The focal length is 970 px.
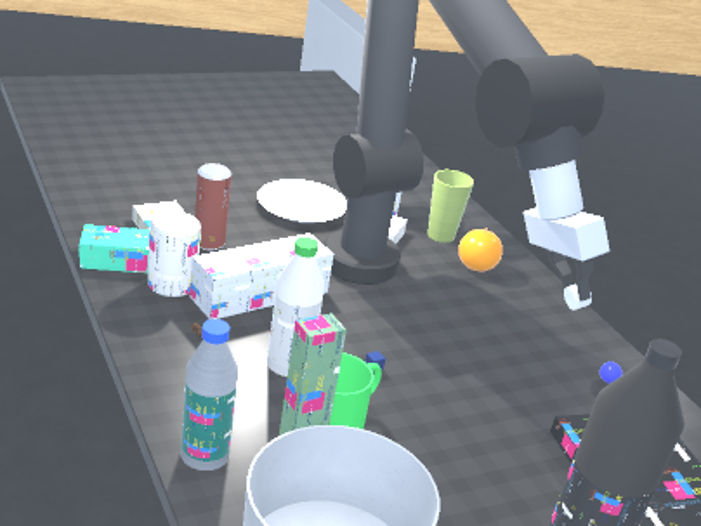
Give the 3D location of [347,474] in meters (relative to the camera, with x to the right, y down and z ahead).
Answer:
(-0.003, 0.243, 1.096)

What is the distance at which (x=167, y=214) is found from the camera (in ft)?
4.691

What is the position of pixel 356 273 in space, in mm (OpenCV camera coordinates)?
(9, 17, 1540)

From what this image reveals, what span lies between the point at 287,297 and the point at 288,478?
0.266 m

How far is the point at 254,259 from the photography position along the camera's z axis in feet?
4.693

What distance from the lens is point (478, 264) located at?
161.4cm

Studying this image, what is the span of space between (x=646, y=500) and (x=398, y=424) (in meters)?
0.367

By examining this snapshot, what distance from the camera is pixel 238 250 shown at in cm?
144.5

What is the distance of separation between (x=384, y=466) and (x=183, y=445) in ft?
0.805

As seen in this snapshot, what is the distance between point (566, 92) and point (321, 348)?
0.386 meters

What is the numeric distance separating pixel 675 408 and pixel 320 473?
0.394 meters

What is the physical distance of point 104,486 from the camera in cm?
196.8

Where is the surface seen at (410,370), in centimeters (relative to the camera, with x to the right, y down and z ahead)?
(8.5, 15.3, 137.2)

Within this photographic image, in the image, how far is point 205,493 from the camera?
1.102m

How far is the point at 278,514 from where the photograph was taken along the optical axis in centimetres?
108.6

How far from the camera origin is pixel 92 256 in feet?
4.795

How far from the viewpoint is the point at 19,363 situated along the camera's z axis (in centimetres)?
226.9
